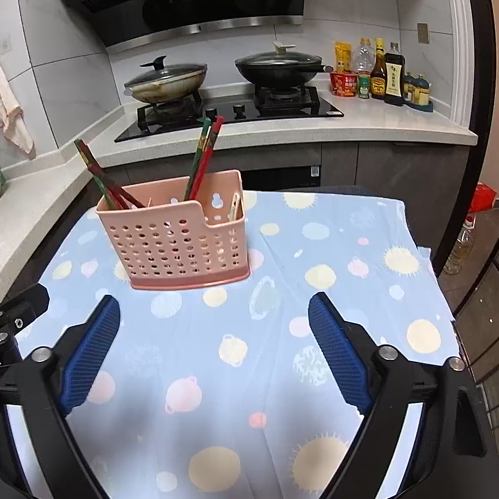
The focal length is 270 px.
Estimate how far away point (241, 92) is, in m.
1.127
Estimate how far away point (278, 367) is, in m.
0.271
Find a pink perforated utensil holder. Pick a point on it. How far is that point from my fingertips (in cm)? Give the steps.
Where the fingertips would meet: pixel (216, 301), depth ≈ 12.9 cm
Pink perforated utensil holder: pixel (173, 243), depth ≈ 34.0 cm
Forward = object depth - fingertip depth = 34.0 - 12.9 = 21.1 cm
Right of the fingertips ≈ -5.4 cm
Down from the fingertips ≈ -1.6 cm
Straight-line distance = √(forward² + right² + down²) = √(21.1² + (-5.4)² + (-1.6)²) = 21.8 cm
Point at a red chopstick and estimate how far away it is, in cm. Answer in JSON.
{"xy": [214, 131], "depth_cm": 31.0}
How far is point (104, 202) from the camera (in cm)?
34.6
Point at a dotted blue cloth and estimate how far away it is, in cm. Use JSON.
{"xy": [214, 397], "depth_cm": 25.4}
